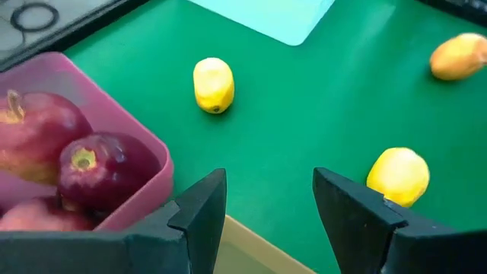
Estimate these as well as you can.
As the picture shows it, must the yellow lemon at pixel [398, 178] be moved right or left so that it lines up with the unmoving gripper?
left

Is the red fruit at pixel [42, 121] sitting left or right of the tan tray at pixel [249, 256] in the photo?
left

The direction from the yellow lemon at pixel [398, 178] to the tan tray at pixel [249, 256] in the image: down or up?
down

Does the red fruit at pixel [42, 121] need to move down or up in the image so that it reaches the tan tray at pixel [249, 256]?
down

